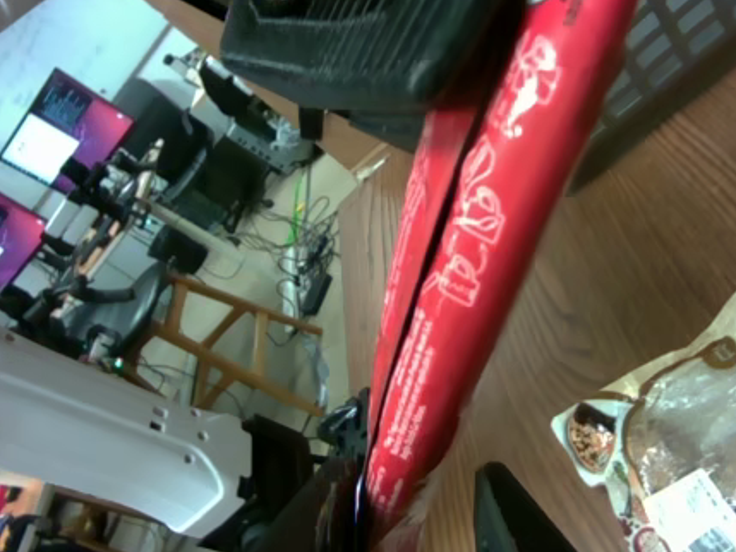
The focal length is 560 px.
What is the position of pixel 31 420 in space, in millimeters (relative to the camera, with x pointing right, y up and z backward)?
(-169, -73, -295)

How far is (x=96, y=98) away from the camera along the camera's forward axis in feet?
8.759

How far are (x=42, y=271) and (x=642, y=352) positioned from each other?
2834 mm

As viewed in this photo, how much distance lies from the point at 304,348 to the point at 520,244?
2.481 meters

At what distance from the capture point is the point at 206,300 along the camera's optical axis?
2654 millimetres

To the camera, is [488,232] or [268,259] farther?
[268,259]

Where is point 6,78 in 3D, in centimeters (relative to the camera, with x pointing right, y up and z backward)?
(-209.2, 115.2, -344.3)

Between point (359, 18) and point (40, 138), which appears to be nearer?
point (359, 18)

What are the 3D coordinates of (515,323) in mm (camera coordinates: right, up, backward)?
(131, -42, -480)

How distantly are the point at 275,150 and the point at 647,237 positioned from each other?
3575 millimetres

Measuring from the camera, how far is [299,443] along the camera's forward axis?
408 millimetres

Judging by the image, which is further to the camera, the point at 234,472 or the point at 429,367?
the point at 234,472

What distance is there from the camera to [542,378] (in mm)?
427

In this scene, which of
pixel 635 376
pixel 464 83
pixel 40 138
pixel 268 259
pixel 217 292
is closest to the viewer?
pixel 464 83

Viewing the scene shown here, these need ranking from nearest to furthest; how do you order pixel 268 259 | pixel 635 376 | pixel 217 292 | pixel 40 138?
1. pixel 635 376
2. pixel 217 292
3. pixel 40 138
4. pixel 268 259

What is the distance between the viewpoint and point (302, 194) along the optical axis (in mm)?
3551

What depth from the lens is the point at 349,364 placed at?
64.4cm

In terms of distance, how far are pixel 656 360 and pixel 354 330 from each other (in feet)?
1.281

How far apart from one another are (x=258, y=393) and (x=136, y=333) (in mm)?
718

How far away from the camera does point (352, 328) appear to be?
68.1 cm

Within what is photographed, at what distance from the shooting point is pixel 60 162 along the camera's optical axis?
2.639 metres

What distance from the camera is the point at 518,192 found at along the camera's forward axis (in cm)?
6.0

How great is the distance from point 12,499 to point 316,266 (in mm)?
1669
